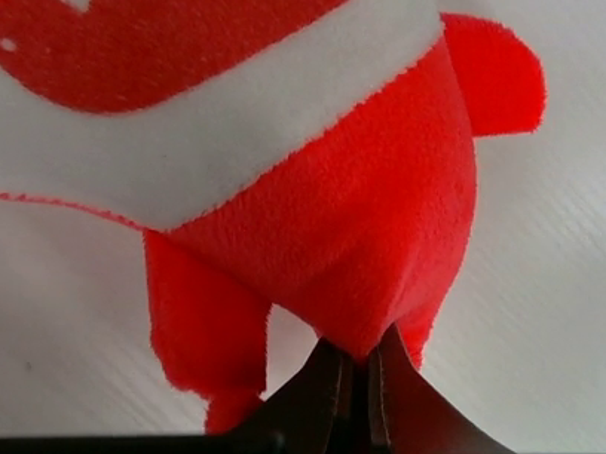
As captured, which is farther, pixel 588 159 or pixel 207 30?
pixel 588 159

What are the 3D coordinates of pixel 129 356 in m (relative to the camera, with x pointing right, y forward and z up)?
(-0.059, 0.203, -0.045)

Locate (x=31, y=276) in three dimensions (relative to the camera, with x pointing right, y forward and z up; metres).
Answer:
(-0.089, 0.199, -0.017)

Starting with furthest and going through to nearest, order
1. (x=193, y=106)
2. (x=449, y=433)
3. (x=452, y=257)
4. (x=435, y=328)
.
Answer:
1. (x=435, y=328)
2. (x=452, y=257)
3. (x=193, y=106)
4. (x=449, y=433)

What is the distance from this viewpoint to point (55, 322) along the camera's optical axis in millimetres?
200

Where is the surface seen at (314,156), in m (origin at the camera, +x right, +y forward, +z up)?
(0.002, 0.106, 0.013)

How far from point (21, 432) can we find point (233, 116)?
157mm

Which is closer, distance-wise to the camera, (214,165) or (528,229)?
(214,165)

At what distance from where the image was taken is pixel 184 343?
11.9 centimetres

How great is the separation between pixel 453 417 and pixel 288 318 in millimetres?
128

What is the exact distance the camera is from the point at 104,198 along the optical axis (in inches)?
4.29

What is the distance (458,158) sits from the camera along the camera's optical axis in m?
0.125

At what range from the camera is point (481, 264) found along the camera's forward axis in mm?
212

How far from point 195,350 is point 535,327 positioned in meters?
0.148

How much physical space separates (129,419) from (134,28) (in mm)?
151

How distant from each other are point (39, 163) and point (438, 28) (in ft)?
0.262

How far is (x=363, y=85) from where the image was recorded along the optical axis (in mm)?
107

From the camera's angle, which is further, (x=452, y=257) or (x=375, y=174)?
(x=452, y=257)

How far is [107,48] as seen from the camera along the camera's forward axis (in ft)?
0.311

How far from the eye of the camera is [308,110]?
0.342 feet

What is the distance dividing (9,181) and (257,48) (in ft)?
0.165

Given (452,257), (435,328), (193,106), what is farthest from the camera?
(435,328)

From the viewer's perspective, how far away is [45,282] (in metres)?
0.199
